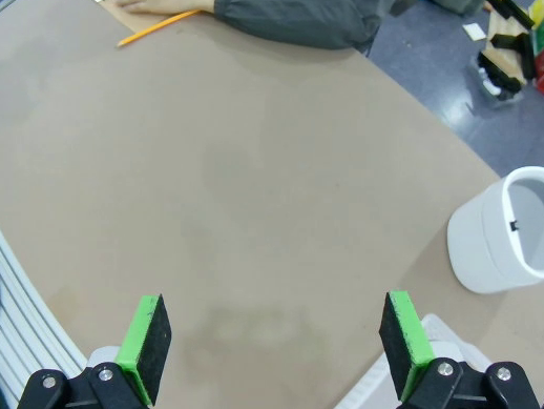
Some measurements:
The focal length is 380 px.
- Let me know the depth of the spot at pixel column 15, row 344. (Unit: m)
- roughly 0.524 m
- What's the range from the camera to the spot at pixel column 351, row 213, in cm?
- roughly 48.7 cm
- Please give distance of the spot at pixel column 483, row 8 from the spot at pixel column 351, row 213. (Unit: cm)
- roughly 221.0 cm
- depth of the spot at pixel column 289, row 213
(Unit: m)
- roughly 0.481 m
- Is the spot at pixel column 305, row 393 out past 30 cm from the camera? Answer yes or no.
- yes
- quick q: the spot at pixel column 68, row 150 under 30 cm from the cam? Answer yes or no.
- no
